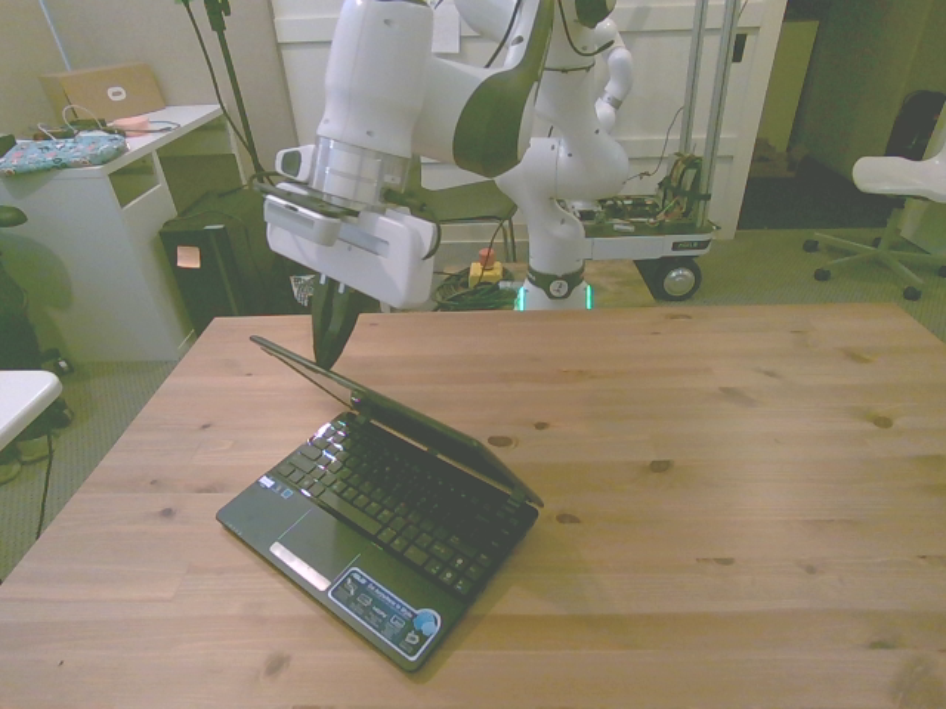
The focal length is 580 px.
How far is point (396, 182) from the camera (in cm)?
52.4
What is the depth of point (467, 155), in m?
0.559
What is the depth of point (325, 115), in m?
0.504
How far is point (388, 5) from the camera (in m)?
0.465
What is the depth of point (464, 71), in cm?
54.8
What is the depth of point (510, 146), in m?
0.551
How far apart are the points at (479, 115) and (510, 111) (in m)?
0.029
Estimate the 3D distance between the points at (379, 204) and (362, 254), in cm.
4.7
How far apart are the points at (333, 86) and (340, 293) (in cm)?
18.2
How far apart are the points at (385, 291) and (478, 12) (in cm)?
38.1
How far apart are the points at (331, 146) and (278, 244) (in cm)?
14.0
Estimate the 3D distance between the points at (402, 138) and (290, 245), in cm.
16.3
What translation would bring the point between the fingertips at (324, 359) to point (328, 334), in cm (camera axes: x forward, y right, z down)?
-2.5, 1.1, -2.5
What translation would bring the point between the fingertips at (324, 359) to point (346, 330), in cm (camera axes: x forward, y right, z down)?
-1.4, 2.6, -3.0
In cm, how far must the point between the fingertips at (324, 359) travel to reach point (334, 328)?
4.7
